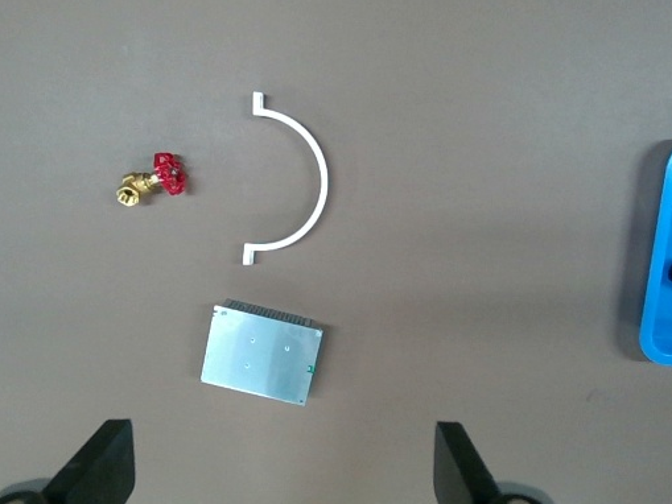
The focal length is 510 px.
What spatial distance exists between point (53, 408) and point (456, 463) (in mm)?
682

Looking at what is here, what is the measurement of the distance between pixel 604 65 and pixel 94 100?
1.921 feet

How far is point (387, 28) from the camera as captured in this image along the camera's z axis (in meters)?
0.58

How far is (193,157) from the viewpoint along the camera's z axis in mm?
600

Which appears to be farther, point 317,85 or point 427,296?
point 427,296

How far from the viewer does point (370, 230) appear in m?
0.61

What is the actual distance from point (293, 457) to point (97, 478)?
0.58m

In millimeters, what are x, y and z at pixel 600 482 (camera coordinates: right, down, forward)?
(340, 297, 666)

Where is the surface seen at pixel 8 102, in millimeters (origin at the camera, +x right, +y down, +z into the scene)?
(-390, -179, 590)

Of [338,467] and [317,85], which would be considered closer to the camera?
[317,85]

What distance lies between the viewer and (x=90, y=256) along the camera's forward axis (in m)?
0.62

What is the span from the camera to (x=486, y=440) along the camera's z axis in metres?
0.66

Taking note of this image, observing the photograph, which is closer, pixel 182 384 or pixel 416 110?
pixel 416 110

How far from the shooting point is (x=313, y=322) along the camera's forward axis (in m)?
0.63

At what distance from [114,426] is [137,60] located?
539 millimetres

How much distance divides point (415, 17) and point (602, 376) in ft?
1.60

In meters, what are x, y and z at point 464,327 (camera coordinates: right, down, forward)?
(0.156, 0.093, 0.633)

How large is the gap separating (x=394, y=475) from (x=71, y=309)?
46.6 cm

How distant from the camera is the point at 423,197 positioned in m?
0.61

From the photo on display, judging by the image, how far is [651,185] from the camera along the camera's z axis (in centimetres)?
60.5

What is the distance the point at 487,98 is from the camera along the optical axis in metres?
0.59
